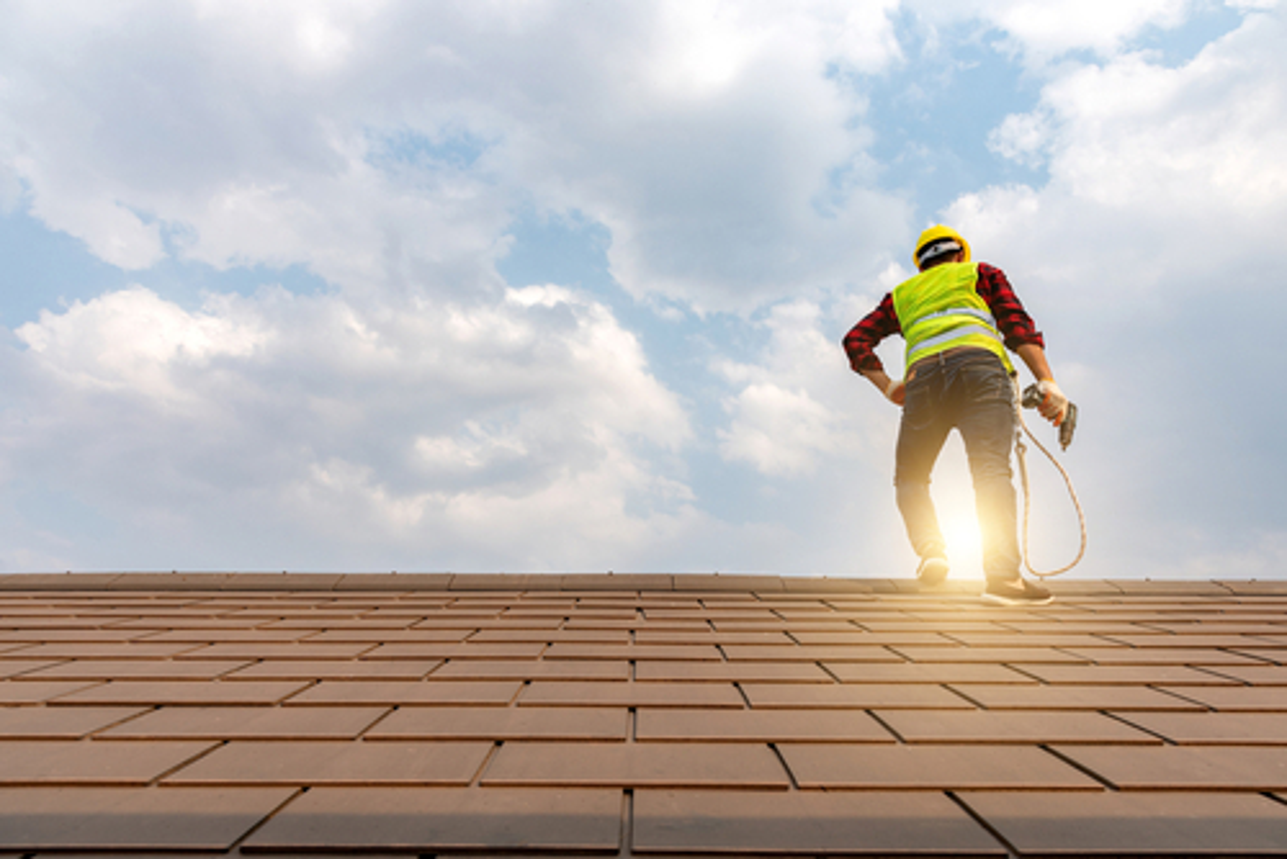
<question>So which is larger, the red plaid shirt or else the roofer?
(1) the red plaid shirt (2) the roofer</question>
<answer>(2)</answer>
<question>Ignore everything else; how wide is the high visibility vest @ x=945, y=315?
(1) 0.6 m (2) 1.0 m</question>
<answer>(1)</answer>
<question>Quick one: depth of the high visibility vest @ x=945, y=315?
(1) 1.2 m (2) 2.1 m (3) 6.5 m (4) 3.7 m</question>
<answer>(4)</answer>
